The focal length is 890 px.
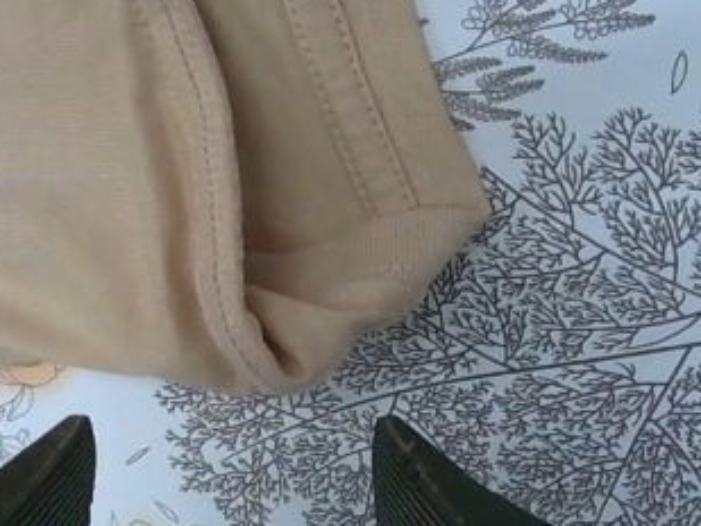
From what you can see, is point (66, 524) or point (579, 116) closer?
point (66, 524)

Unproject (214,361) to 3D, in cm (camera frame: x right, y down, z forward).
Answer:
(-3.0, 2.2, 19.4)

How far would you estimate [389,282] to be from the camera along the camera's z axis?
187mm

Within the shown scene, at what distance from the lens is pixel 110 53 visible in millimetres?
203

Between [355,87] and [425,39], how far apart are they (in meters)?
0.02

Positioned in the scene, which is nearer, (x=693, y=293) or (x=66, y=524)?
(x=66, y=524)

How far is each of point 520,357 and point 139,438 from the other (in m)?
0.10

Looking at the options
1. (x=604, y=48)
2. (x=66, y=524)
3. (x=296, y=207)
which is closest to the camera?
(x=66, y=524)

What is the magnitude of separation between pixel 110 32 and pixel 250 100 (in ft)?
0.12

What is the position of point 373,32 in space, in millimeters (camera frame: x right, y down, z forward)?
(4, -47, 189)

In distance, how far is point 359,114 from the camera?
19.3 centimetres

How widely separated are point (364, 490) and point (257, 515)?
0.097ft

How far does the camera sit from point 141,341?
0.20 meters

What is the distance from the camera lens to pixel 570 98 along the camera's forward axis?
18.2 cm

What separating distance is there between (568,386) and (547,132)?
5.4cm

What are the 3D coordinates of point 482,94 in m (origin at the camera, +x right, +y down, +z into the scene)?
(0.026, -0.034, 0.186)

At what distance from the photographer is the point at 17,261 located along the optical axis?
0.22 metres

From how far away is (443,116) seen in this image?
7.43 inches

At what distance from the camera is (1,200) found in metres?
0.22

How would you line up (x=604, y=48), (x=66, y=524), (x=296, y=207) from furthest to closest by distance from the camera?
1. (x=296, y=207)
2. (x=604, y=48)
3. (x=66, y=524)

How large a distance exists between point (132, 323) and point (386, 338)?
6.1 centimetres

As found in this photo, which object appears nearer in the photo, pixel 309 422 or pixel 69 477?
pixel 69 477

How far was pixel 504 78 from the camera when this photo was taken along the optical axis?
18.4 cm
